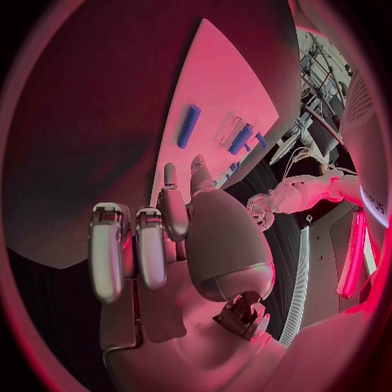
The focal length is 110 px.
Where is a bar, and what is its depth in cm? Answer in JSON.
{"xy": [189, 126], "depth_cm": 12.6}
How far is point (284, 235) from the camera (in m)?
1.491
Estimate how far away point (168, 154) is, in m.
0.167
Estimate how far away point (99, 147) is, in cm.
9.2
